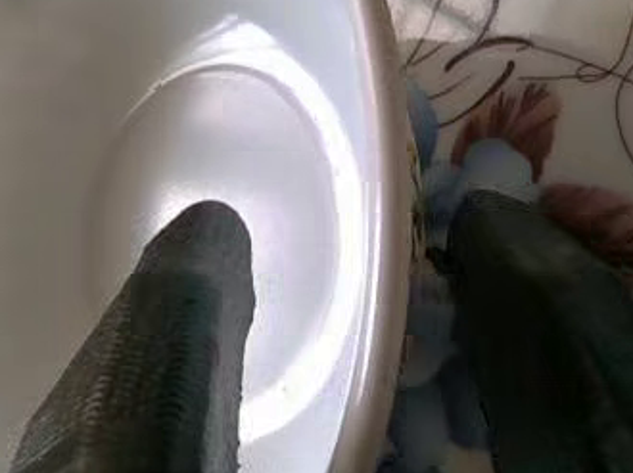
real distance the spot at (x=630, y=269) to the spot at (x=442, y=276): 23 mm
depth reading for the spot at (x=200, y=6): 136 mm
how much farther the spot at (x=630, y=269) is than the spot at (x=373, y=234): 37 mm
